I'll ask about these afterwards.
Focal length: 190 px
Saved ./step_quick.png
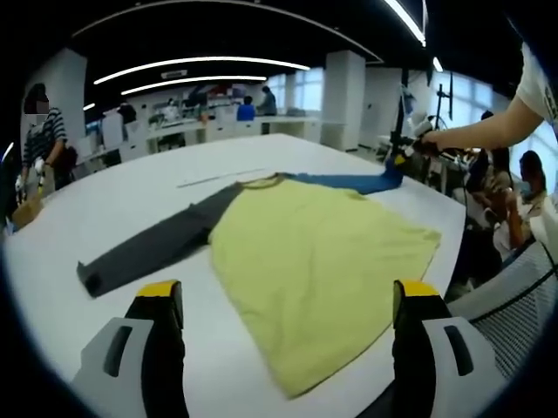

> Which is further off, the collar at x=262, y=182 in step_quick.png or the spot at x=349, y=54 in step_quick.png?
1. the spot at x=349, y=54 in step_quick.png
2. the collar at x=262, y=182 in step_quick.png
1.
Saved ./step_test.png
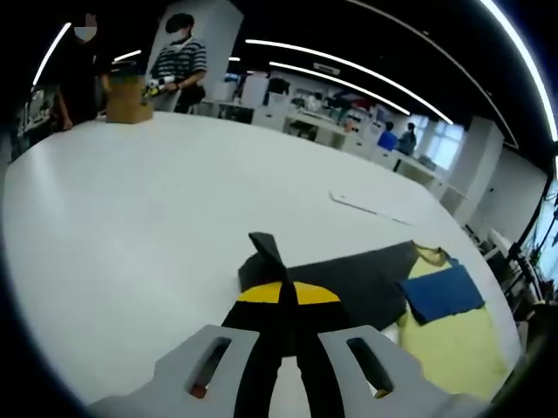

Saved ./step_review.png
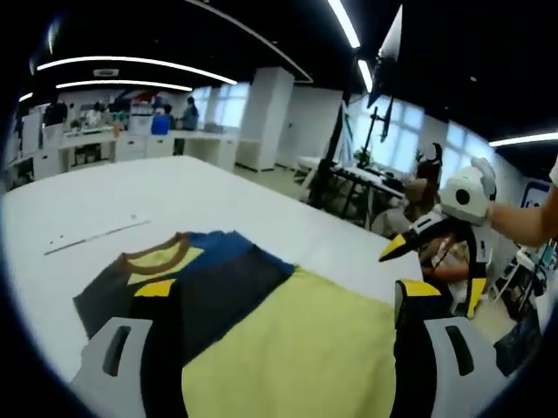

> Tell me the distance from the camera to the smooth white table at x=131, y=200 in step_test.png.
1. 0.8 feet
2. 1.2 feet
1.
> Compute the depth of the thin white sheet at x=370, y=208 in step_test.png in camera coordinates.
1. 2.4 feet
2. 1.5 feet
2.
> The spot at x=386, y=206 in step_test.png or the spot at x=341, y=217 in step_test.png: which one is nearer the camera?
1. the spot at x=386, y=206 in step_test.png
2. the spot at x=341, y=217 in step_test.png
2.
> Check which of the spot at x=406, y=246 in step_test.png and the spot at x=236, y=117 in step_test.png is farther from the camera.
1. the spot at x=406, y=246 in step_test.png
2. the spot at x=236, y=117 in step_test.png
2.
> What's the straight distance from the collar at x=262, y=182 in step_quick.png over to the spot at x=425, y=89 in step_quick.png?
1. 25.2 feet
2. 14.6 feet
2.
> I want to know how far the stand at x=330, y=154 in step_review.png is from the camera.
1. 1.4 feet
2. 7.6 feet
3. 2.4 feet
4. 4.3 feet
3.
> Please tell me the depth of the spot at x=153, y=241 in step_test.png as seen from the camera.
0.7 feet
